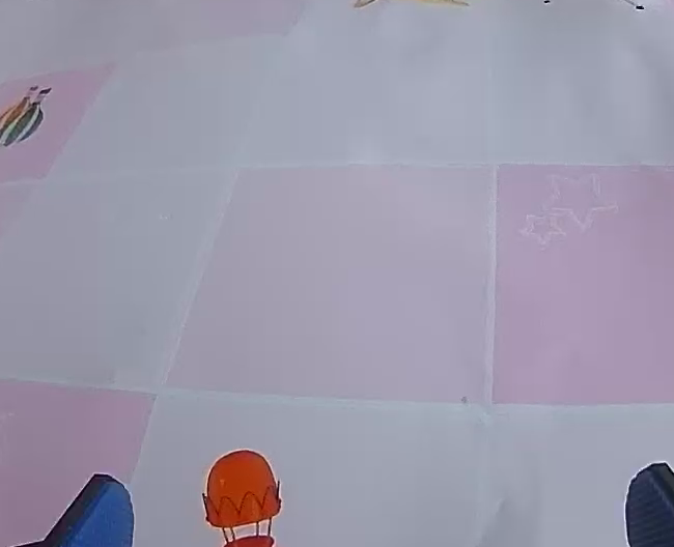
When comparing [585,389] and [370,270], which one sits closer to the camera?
[585,389]

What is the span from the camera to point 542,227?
8.06 inches

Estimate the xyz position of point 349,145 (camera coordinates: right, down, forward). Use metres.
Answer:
(0.005, -0.050, 0.249)

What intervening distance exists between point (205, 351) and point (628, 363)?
0.128m

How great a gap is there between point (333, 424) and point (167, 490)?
5.1 centimetres

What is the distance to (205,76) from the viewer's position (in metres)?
0.306

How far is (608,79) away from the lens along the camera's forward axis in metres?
0.251

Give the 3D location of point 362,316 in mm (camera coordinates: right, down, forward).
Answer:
(8, 13, 195)

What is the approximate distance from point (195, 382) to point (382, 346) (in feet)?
0.190

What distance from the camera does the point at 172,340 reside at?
0.203 metres

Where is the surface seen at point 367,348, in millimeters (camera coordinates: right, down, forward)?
(9, 22, 188)

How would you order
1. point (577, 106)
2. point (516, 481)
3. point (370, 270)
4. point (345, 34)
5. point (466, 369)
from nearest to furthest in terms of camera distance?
1. point (516, 481)
2. point (466, 369)
3. point (370, 270)
4. point (577, 106)
5. point (345, 34)

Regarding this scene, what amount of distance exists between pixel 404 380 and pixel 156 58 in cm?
24.3

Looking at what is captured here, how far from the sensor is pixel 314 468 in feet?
0.545

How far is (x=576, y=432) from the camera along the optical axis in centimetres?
15.8

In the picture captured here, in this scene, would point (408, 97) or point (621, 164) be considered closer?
point (621, 164)

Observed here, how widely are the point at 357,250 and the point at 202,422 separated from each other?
7.6cm

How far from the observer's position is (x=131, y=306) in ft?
0.708

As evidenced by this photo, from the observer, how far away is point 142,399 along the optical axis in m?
0.190

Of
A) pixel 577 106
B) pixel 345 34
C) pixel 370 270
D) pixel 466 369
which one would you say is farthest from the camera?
pixel 345 34

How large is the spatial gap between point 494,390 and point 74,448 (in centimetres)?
12.8

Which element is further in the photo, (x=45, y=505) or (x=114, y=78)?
(x=114, y=78)

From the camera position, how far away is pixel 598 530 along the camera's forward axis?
14.0cm
